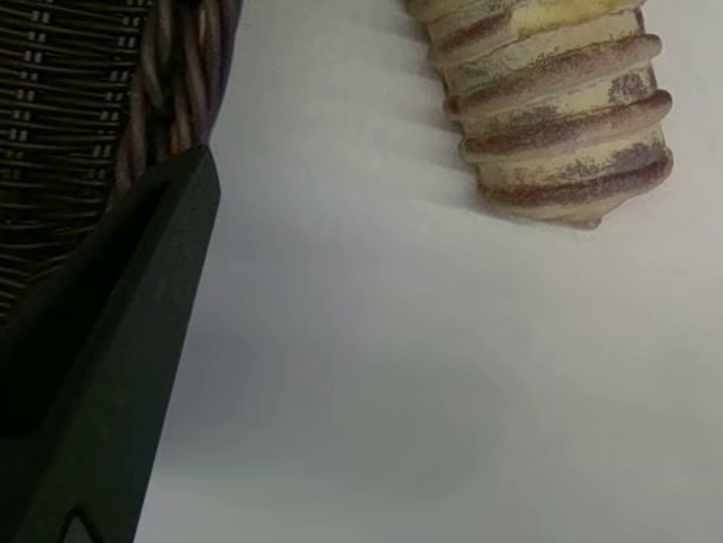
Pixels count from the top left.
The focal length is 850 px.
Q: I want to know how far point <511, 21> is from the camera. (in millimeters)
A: 227 mm
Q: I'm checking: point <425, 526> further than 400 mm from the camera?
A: no
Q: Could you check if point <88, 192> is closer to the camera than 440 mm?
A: yes
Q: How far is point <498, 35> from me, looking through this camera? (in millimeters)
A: 230 mm
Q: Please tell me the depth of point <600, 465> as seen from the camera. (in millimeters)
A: 279 mm
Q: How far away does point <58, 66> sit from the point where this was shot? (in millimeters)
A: 258 mm
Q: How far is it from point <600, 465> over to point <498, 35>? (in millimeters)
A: 146 mm
